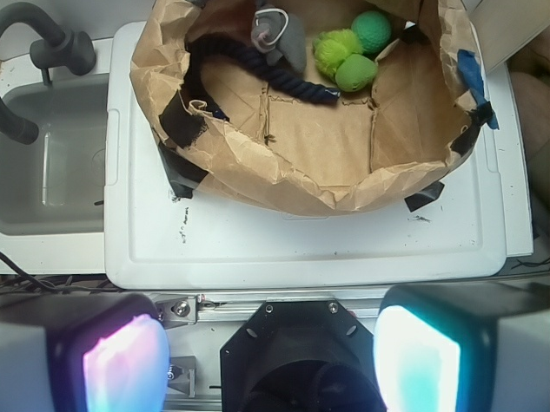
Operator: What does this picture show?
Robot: A robot gripper's view looks down on a white surface with an open brown paper bag holding a dark rope, a gray plush-like item and green balls, next to a gray sink with a dark faucet.
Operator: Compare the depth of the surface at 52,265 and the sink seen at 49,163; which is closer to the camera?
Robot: surface at 52,265
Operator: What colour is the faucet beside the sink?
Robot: The faucet is dark gray.
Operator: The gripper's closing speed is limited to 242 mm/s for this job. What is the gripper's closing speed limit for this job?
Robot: The closing speed limit is 242 mm/s.
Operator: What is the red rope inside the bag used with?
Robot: The rope in the bag is dark navy or black, not red, and its use isn't shown.
